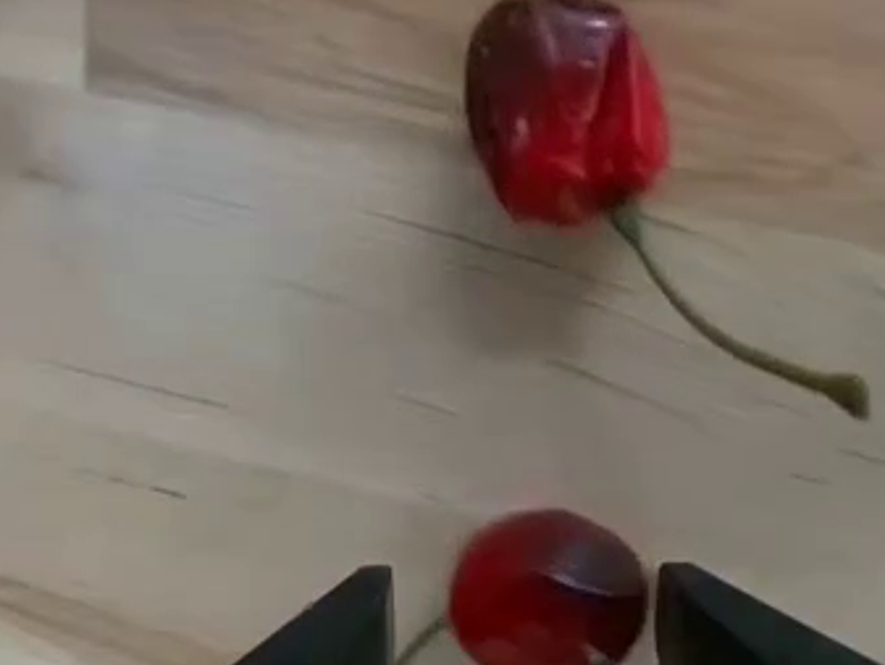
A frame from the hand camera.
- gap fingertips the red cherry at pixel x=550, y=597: 9 mm
